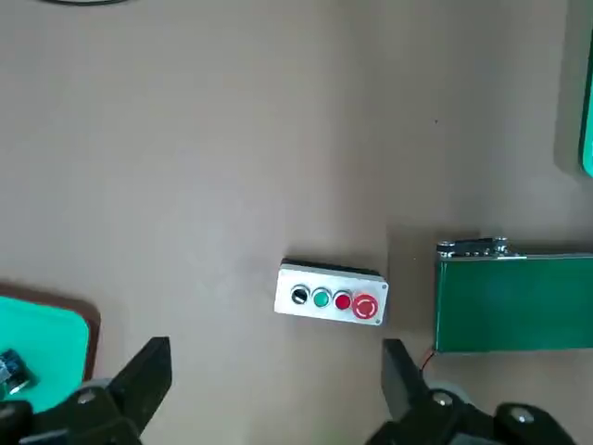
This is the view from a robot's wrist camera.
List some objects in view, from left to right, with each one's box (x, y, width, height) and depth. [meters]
- teal plastic tray: [0, 296, 90, 117], 0.627 m
- silver button control box: [274, 260, 114, 66], 0.552 m
- green rectangular box: [435, 254, 158, 98], 0.564 m
- small dark metallic part: [436, 236, 75, 22], 0.574 m

